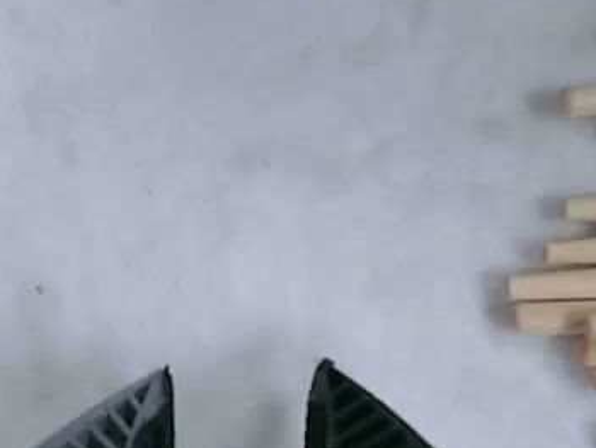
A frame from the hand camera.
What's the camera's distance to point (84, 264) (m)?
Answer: 0.131 meters
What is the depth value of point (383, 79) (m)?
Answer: 0.135 meters
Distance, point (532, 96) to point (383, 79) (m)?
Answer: 0.024 meters
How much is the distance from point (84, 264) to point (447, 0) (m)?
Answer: 0.076 meters
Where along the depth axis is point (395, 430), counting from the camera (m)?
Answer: 0.112 meters
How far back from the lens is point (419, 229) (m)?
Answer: 0.132 meters
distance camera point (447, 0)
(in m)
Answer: 0.136 meters
